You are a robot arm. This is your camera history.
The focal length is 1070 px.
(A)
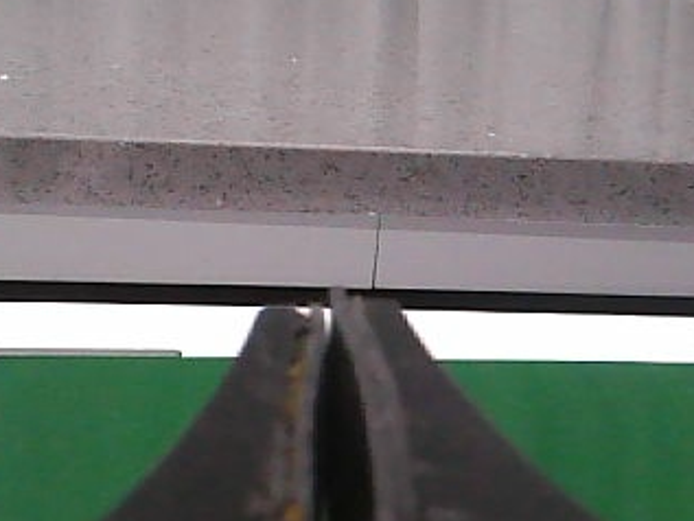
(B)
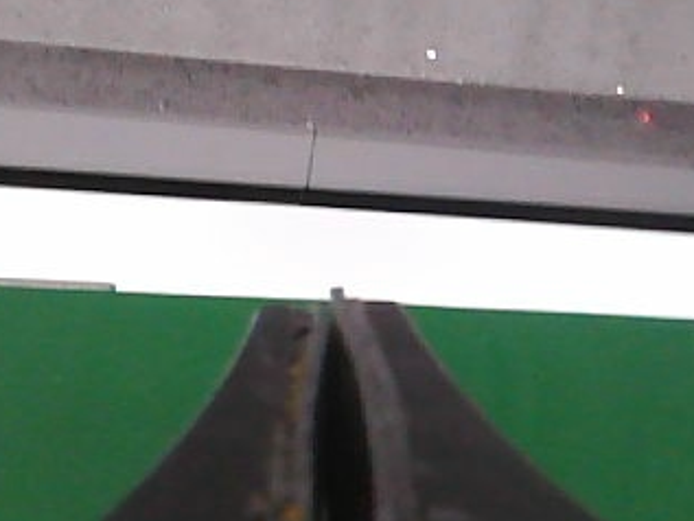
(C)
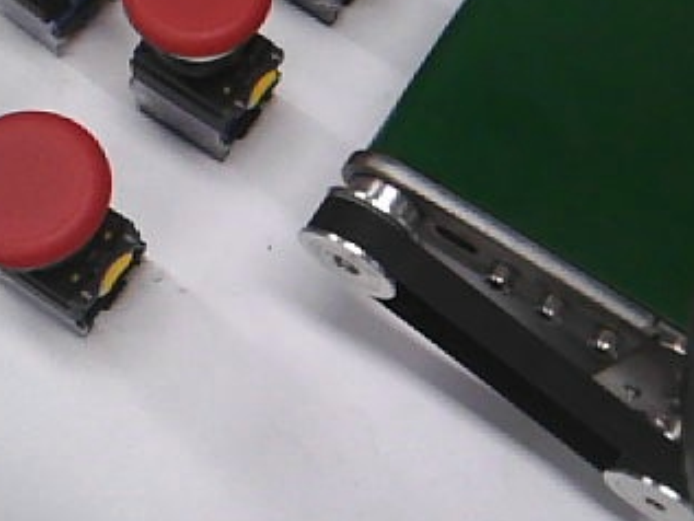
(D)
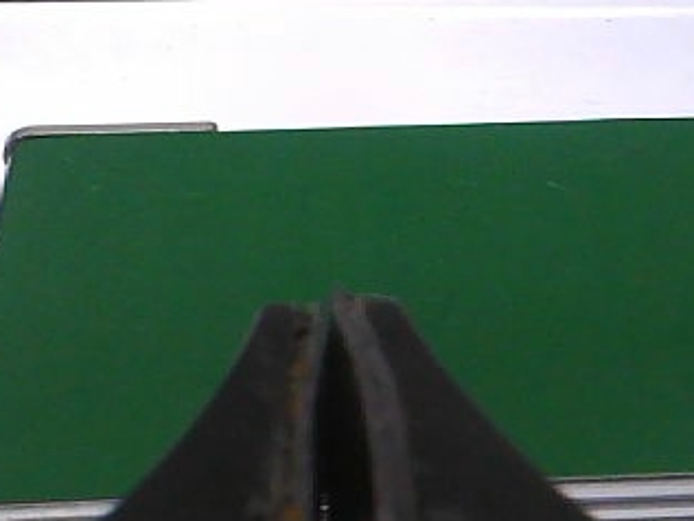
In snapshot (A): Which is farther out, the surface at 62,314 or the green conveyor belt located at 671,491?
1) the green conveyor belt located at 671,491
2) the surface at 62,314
2)
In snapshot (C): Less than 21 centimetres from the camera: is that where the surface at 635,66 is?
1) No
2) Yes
1)
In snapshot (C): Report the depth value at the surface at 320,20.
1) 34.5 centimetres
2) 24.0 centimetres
1)
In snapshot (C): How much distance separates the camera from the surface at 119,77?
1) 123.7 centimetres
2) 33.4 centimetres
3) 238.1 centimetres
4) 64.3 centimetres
2)
